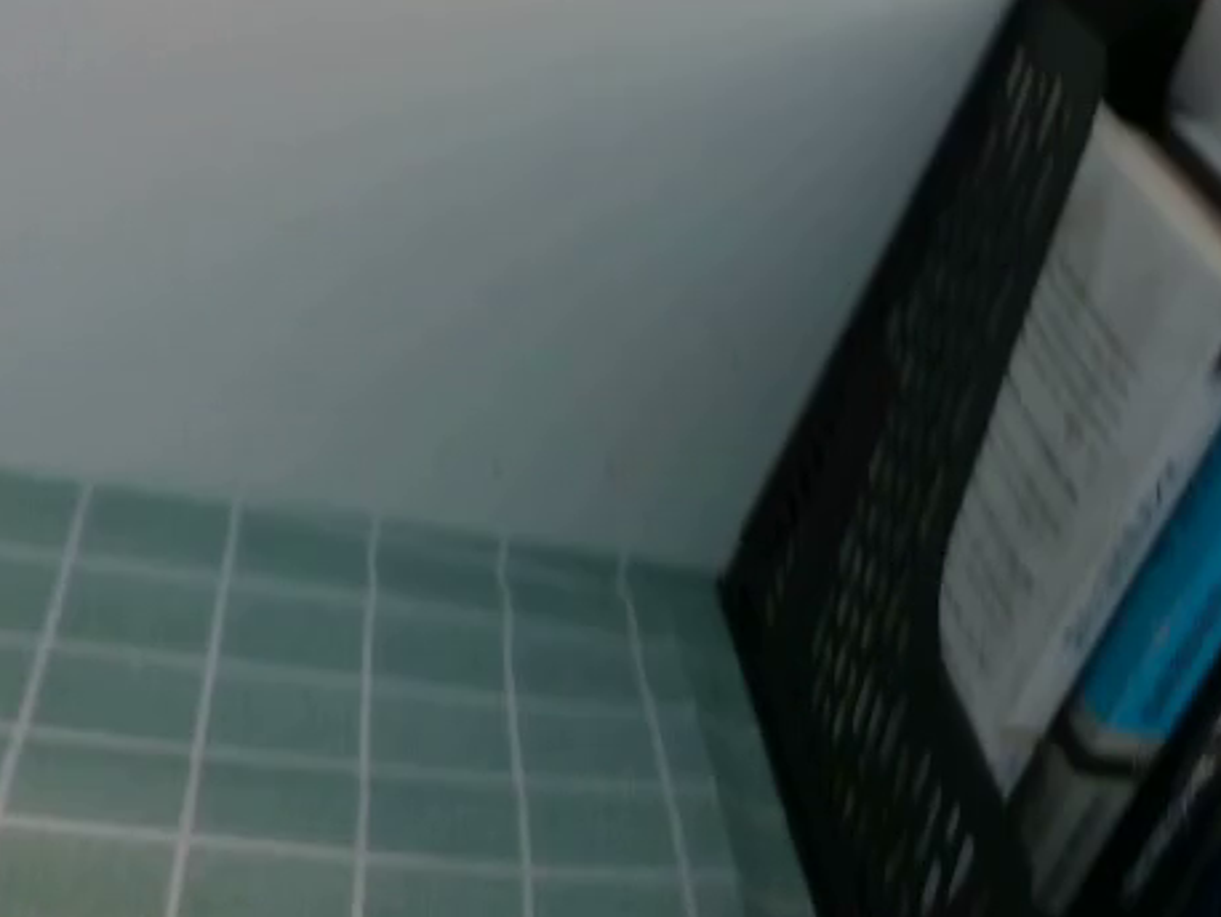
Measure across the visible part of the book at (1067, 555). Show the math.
Real span ~ 16.2 cm
Edges: (993, 766), (1196, 196)
Apparent span = sqrt((1196 - 993)**2 + (766 - 196)**2) = 605 px
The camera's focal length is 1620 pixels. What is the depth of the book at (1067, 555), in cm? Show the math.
Depth = focal length * real span / apparent span = 1620 * 16.2 / 605 = 43.4 cm
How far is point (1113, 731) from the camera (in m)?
0.43
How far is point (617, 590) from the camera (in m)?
0.61
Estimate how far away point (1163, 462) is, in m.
0.40
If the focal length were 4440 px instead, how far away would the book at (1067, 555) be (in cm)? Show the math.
Depth = focal length * real span / apparent span = 4440 * 16.2 / 605 = 118.9 cm
